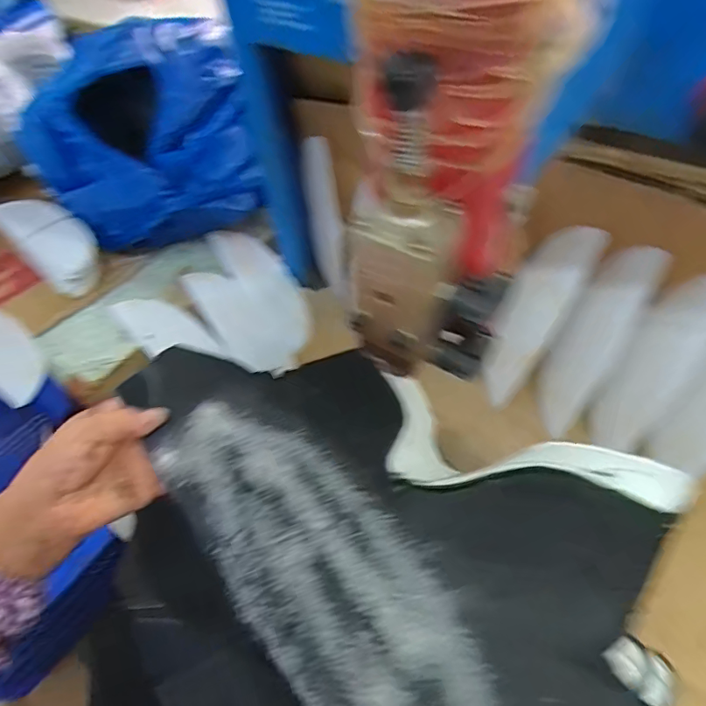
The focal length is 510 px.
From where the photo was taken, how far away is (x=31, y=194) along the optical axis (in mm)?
728

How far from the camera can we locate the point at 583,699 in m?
0.205

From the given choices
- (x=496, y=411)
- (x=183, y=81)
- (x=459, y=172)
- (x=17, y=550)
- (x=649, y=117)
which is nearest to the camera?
(x=459, y=172)

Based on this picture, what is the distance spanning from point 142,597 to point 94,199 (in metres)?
0.488

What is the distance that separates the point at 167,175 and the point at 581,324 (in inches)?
19.76

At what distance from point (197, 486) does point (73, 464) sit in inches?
3.92

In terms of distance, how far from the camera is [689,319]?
452 millimetres

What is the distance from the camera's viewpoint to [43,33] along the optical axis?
901mm

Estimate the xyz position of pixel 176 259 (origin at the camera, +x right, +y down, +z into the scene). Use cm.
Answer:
(-24.0, -12.7, 70.0)

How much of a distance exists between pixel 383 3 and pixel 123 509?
0.347 metres

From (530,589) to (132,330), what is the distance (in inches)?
21.14

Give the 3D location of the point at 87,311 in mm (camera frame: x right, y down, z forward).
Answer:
(-334, -53, 650)

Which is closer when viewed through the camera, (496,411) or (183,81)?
(496,411)

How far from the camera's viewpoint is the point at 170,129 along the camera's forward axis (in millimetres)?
609

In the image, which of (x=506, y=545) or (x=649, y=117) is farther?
(x=649, y=117)

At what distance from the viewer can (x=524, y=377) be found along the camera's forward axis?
1.772ft

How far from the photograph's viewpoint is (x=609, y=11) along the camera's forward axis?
238 mm

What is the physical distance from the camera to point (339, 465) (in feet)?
1.072

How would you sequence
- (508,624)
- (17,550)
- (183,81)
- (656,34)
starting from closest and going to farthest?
(508,624) < (656,34) < (17,550) < (183,81)

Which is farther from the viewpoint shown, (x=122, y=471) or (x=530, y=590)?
(x=122, y=471)

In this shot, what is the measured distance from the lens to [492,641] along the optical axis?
228mm

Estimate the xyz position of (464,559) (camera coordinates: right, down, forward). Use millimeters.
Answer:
(57, 106, 264)
